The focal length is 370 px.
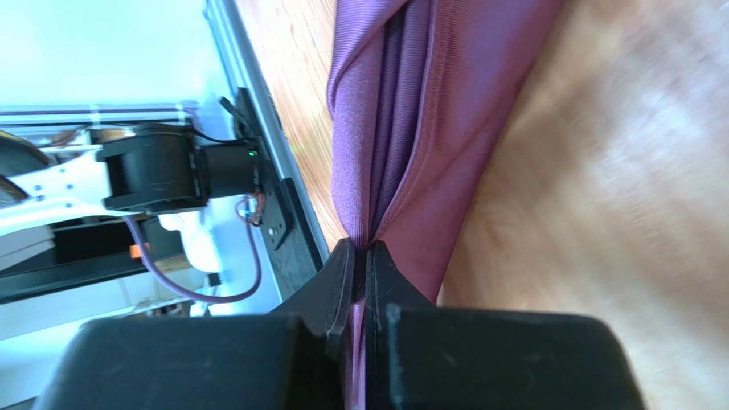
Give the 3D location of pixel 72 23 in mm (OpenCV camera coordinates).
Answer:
(-416, -262, 527)

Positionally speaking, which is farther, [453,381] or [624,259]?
[624,259]

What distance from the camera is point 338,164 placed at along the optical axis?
13.1 centimetres

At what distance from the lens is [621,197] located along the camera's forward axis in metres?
0.126

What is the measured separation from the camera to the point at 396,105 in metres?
0.127

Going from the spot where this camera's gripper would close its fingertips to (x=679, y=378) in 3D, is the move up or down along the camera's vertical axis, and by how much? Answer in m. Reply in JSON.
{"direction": "down", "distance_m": 0.041}

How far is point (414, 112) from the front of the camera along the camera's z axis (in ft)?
0.420

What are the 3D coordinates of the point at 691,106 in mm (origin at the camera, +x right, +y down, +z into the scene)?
(98, -29, 107)

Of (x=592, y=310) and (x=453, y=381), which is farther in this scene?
(x=592, y=310)

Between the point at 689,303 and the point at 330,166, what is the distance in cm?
23.9

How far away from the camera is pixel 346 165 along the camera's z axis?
12.8cm

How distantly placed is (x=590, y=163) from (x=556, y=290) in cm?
5.4

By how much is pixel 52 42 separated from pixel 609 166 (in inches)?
28.23

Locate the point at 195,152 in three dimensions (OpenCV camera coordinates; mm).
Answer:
(-173, -54, 385)

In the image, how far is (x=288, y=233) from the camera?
1.304 ft

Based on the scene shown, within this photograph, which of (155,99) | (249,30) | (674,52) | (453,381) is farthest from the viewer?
(155,99)

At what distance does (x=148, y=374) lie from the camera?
0.031 metres

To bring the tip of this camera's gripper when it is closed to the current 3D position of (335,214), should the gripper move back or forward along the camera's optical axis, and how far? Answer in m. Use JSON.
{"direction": "forward", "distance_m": 0.161}

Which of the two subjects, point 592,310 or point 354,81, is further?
point 592,310

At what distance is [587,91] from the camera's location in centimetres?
13.0

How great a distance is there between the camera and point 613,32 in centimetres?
12.0

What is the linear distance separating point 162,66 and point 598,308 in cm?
72.0

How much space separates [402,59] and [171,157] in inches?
12.13

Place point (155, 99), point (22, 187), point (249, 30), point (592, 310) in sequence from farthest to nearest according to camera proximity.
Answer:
point (155, 99)
point (249, 30)
point (22, 187)
point (592, 310)

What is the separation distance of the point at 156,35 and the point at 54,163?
1.082 feet

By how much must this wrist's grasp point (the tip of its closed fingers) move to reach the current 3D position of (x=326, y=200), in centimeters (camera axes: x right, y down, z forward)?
(-2.9, -2.0, 17.3)

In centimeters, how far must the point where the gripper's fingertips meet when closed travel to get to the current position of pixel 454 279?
7.8
